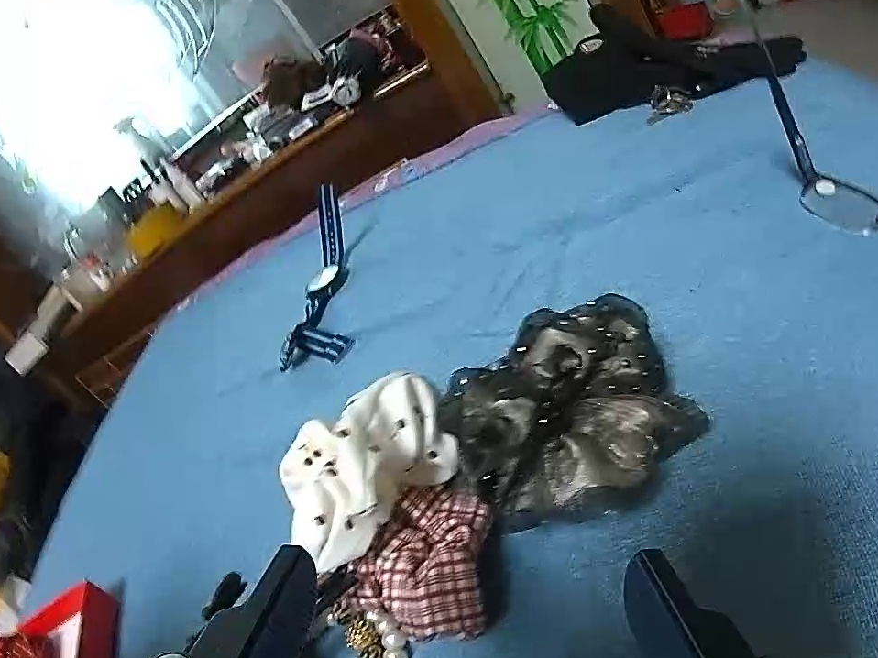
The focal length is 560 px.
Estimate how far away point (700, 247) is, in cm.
28.8
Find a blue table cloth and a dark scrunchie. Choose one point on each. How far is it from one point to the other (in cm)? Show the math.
Blue table cloth: pixel (847, 473), depth ≈ 16.9 cm
Dark scrunchie: pixel (572, 409), depth ≈ 19.9 cm
Difference across the image ≈ 10.2 cm
Depth difference = 19.9 - 16.9 = 3.0 cm
Total distance = √(difference across the image² + depth difference²) = √(10.2² + 3.0²) = 10.6 cm
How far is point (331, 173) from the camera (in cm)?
76.6
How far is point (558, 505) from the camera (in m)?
0.19
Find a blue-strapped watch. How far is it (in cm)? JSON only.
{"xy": [320, 290], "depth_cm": 48.1}
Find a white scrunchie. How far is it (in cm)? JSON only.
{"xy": [361, 473], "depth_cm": 17.6}
